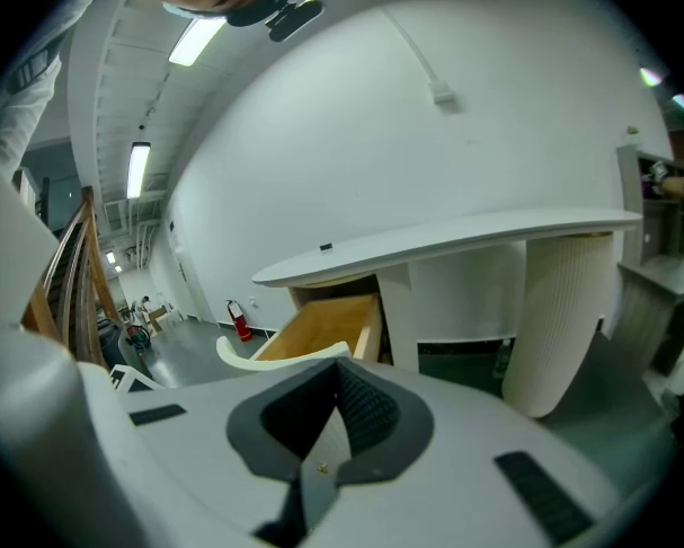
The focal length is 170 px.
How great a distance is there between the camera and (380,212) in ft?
2.535

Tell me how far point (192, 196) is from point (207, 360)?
5.885 feet

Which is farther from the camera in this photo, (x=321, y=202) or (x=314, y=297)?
(x=321, y=202)

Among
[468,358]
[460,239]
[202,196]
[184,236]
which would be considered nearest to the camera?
[460,239]

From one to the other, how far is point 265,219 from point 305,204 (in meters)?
0.355

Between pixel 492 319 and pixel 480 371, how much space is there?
0.287 m

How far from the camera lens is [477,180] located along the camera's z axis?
0.554m

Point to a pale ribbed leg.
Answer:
[557,320]

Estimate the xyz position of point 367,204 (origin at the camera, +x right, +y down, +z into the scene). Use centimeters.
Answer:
(12.6, -33.6, 78.3)

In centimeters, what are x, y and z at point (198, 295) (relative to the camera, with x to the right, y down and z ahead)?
(-212.4, 33.4, 206.9)

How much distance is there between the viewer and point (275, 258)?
114.4cm

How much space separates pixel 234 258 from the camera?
53.59 inches

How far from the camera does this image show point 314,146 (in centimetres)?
77.6

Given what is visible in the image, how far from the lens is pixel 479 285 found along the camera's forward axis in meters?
0.677

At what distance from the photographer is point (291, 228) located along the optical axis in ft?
3.300

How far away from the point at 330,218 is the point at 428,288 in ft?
2.034

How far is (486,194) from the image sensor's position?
1.821 feet

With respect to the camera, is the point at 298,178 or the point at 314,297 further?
the point at 298,178
